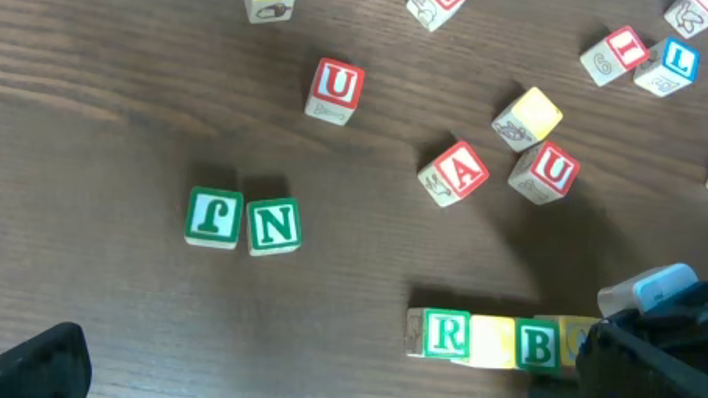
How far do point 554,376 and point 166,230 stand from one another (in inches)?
10.15

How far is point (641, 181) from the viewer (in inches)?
16.04

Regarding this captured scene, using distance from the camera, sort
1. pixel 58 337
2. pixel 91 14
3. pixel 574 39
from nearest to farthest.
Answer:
pixel 58 337
pixel 91 14
pixel 574 39

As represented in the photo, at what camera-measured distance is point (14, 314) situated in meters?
0.280

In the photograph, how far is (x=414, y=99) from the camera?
372 mm

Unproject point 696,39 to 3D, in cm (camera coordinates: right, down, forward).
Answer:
(30.5, -14.2, 45.7)

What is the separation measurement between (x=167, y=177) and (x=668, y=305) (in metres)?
0.277

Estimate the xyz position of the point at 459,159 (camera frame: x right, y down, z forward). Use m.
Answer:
(0.069, -0.026, 0.336)

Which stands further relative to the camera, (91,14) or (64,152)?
(91,14)

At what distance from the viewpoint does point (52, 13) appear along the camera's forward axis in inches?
12.57

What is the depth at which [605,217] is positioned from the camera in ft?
1.285

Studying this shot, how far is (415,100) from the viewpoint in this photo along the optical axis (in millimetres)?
372

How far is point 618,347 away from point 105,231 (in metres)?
0.290

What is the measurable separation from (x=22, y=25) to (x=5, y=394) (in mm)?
322

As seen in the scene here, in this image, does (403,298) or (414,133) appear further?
(414,133)

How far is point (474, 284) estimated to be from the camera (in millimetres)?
354

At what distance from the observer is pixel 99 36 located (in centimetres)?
32.4

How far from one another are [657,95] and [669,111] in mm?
16

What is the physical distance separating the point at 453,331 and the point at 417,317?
2.4 cm

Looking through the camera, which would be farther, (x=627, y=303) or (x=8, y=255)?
(x=8, y=255)

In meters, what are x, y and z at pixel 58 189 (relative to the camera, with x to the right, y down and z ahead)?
(-0.180, -0.006, 0.299)

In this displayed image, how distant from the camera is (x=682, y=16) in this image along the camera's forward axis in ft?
1.443

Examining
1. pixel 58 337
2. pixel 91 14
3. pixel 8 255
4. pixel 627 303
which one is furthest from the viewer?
pixel 91 14
